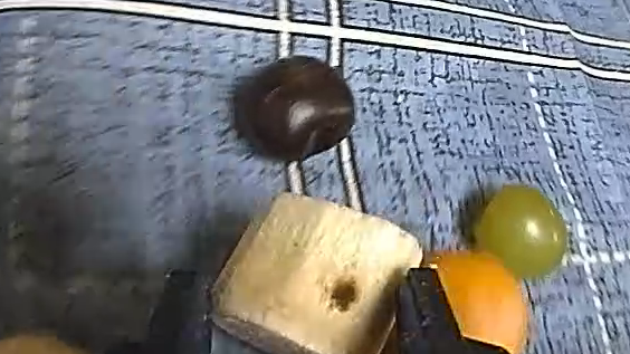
Comparing closeness to the camera, which of these claims is a mistake: the green grape at (521, 231) is nearer or the pale cube at (316, 302) is nearer? the green grape is nearer
With left and right reversed by mistake, which of the dark plum or the green grape at (521, 231) would be picked as 'the one on the left'? the green grape
If the image's left-right axis were reversed, which side of the pale cube at (316, 302) would the green grape at (521, 231) be on: left or right? left
Someone ordered these by distance from the lens, farthest first: the green grape at (521, 231), then the pale cube at (316, 302). Is that correct or wrong? correct
